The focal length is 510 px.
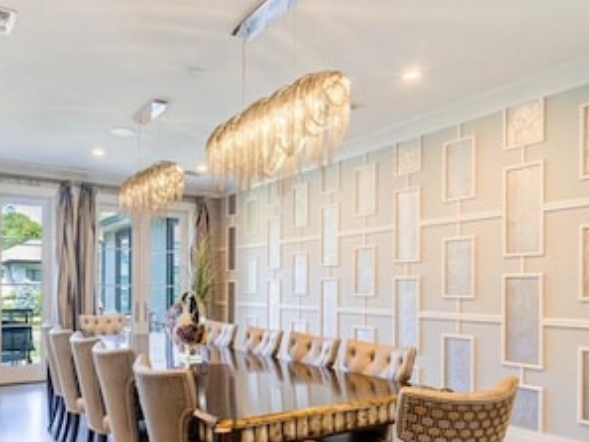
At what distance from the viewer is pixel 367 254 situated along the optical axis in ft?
18.1

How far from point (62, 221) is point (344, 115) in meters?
5.15

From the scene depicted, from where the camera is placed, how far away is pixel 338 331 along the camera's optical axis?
5.77 meters

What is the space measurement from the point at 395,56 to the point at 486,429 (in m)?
2.85

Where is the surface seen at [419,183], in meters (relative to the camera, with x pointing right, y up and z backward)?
(1.18, 0.32, -5.10)

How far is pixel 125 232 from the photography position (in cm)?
738

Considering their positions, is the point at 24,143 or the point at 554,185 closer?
the point at 554,185

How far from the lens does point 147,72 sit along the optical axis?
390 centimetres

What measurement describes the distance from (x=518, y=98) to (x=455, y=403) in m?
3.45

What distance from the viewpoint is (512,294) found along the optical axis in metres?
4.20

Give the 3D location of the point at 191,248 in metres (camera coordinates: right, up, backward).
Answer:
(-1.62, -0.47, -7.81)

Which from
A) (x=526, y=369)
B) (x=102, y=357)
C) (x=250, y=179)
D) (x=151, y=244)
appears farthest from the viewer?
(x=151, y=244)

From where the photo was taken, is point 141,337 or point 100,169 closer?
point 141,337

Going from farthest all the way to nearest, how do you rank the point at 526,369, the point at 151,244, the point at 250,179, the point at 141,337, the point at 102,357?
the point at 151,244, the point at 141,337, the point at 526,369, the point at 250,179, the point at 102,357

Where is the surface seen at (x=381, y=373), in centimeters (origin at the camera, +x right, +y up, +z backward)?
(49, -88, -285)

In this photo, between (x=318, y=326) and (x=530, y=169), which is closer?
(x=530, y=169)

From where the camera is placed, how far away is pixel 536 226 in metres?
4.13

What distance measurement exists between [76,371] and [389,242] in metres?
3.25

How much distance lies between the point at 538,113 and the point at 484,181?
632 millimetres

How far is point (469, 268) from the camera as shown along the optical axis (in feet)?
14.9

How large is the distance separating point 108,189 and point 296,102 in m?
5.07

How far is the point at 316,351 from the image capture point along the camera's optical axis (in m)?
3.38

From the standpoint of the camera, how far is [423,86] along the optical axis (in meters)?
4.36
